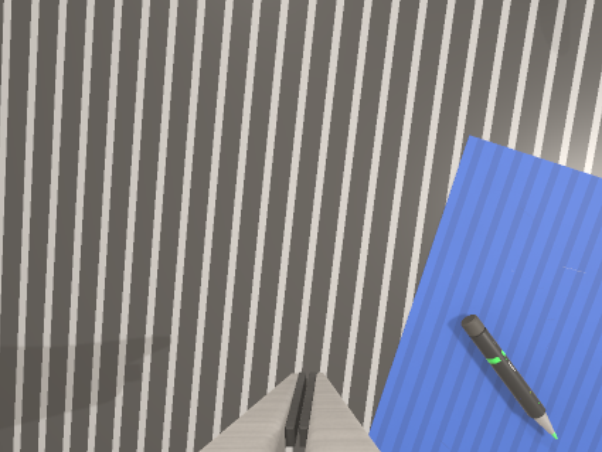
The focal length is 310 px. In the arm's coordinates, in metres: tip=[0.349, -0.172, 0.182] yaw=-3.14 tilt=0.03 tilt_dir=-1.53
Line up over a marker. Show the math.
Marker: pixel (506, 371)
Where the gripper would land: (322, 310)
Error right in the image ~ 0.113 m
Error up in the image ~ -0.037 m
Image right, in the arm's axes = (cos(yaw), sin(yaw)) = (cos(-3.14), sin(-3.14)) = (-1.000, -0.002)
Image up, in the arm's axes = (-sin(yaw), cos(yaw)) = (0.002, -1.000)
Move = error right * image right + error up * image up = 0.113 * (-1.000, -0.002) + (-0.037) * (0.002, -1.000) = (-0.113, 0.037) m
Goal = tip + move = (0.349, -0.172) + (-0.113, 0.037) = (0.236, -0.135) m
Distance to move = sqrt((-0.113)**2 + 0.037**2) = 0.119 m
Lined up before the move (within 0.02 m)? 0.119 >= 0.02, so no
